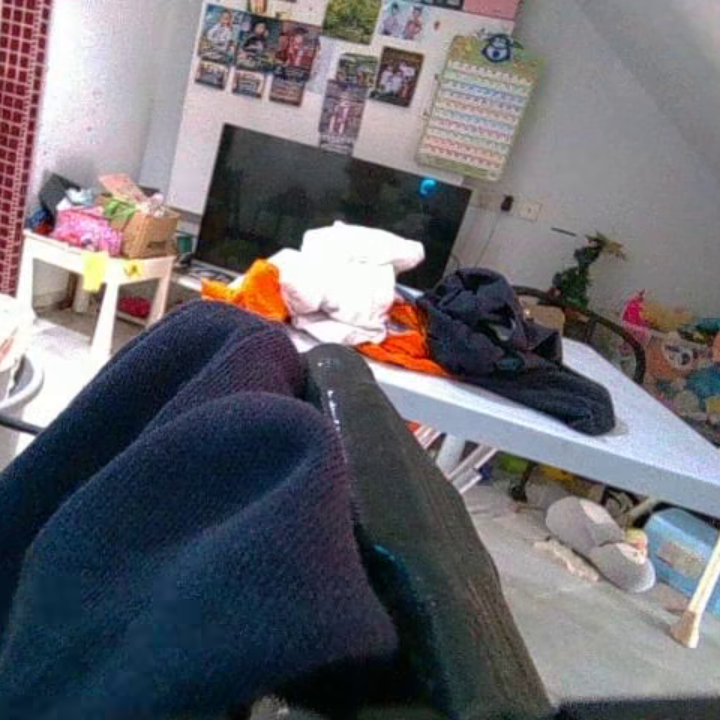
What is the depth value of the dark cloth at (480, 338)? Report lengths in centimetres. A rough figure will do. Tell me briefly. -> The dark cloth at (480, 338) sits about 85 cm away.
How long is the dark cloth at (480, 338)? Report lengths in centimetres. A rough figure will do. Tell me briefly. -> Probably 29 cm.
